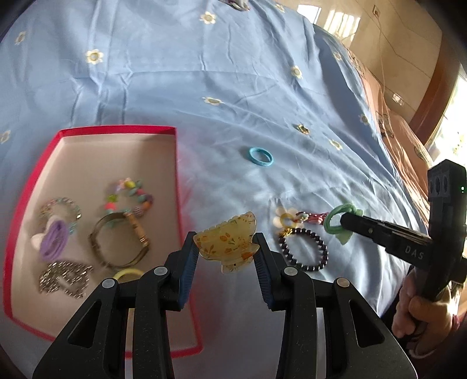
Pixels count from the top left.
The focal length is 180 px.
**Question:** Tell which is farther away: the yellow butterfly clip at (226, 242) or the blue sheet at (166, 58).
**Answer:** the blue sheet

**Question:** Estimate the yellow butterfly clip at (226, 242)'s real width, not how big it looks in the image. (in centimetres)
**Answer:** My estimate is 3.2 cm.

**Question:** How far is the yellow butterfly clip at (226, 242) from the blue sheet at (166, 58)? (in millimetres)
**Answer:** roughly 455 mm

